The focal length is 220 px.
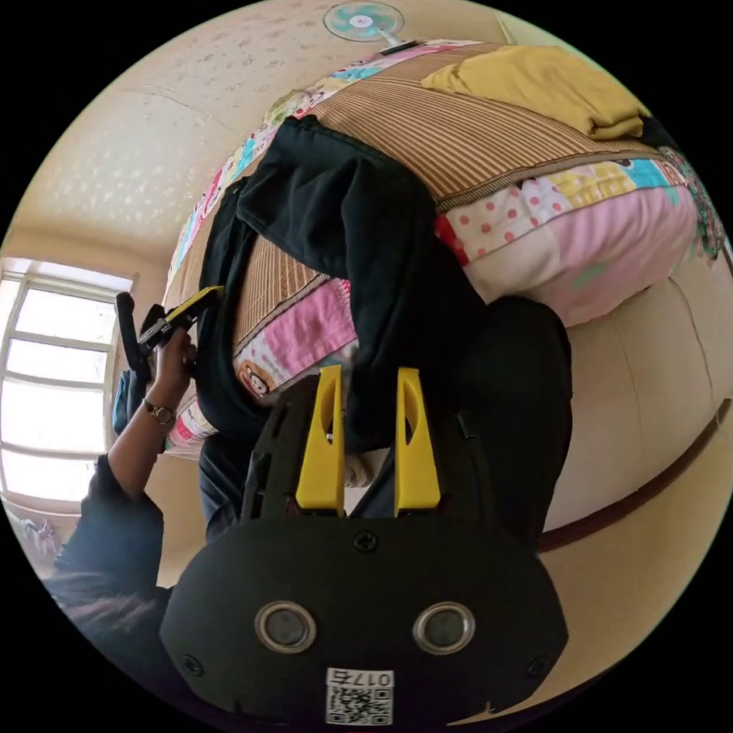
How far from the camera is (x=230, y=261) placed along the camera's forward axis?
37.3 cm

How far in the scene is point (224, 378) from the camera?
0.971 ft

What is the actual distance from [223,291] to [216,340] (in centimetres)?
10.1

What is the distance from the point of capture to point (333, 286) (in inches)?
7.49

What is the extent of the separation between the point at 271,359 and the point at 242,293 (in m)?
0.161

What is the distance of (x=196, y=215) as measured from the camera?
0.929 meters

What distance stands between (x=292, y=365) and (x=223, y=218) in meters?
0.537

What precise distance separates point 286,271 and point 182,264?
1061mm

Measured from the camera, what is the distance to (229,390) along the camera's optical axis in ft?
0.976

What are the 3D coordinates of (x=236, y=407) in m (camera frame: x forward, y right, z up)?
(0.305, -0.208, -0.064)

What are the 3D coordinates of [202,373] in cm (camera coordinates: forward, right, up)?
(33.1, -30.1, -1.1)

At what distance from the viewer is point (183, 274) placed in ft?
2.255

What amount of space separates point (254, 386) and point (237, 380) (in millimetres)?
40

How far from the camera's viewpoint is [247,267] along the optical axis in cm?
32.6

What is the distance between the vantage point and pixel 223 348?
294 millimetres

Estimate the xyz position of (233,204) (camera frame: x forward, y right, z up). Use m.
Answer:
(0.409, -0.343, 0.428)

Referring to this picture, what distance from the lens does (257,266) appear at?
0.979ft
